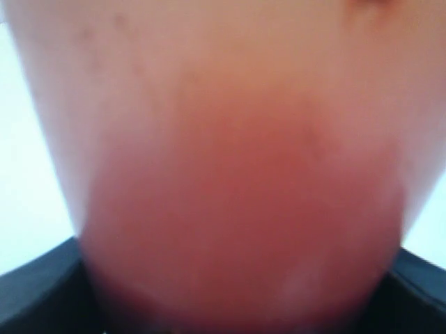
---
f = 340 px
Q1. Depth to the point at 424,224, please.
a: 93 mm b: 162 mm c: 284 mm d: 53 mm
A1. b

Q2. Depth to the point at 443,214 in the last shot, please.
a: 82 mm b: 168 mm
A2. b

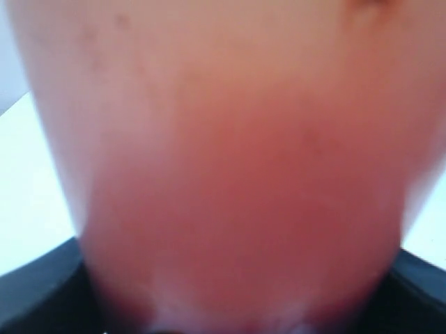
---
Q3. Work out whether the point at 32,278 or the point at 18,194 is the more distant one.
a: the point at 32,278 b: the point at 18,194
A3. b

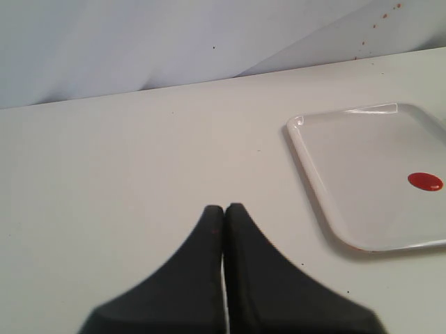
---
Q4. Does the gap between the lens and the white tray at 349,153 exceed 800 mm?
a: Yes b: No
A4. b

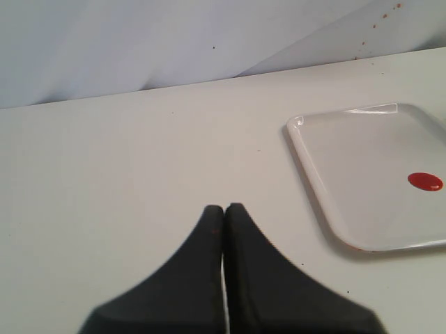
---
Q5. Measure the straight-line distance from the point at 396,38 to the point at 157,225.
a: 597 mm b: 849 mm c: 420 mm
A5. a

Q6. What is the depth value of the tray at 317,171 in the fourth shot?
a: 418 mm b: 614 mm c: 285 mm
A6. a

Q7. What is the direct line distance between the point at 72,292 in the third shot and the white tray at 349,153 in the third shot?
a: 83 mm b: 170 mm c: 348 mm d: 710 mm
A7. c

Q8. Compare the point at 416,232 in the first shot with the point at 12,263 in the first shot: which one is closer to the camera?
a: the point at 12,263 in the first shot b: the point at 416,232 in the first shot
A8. a

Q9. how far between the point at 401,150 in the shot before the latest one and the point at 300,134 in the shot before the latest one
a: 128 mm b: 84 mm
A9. a

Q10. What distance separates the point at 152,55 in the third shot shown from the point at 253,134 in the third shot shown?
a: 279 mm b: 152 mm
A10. a

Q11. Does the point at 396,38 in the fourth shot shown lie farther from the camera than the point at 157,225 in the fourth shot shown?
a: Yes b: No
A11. a

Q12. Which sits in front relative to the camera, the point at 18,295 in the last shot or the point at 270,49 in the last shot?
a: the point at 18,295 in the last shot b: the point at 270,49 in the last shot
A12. a

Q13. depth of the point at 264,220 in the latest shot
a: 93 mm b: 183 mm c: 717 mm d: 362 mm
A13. d

